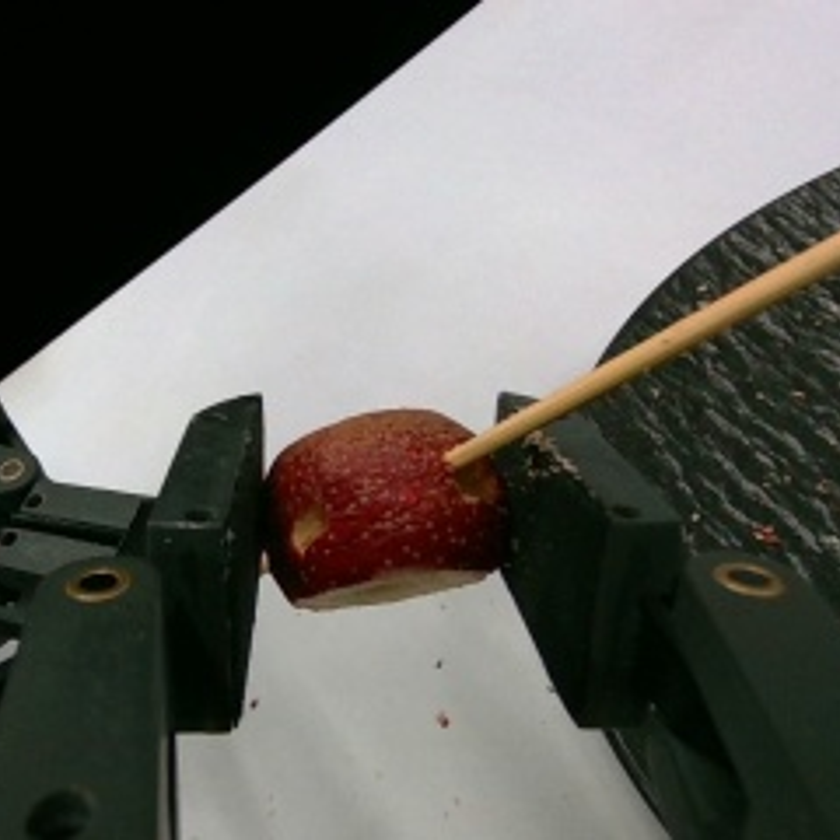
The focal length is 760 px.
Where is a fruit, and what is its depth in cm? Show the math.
Pixel: (386, 530)
Edge pixels: (266, 522), (501, 489)
Span in pixels = √((501 - 266)² + (522 - 489)²) = 237 px
True span ≈ 2.8 cm
Distance from the camera = focal length · true span / span in pixels = 760 · 2.8 / 237 = 9.0 cm
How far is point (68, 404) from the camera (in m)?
0.398
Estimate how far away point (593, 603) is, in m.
0.073
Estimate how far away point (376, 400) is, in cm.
27.0
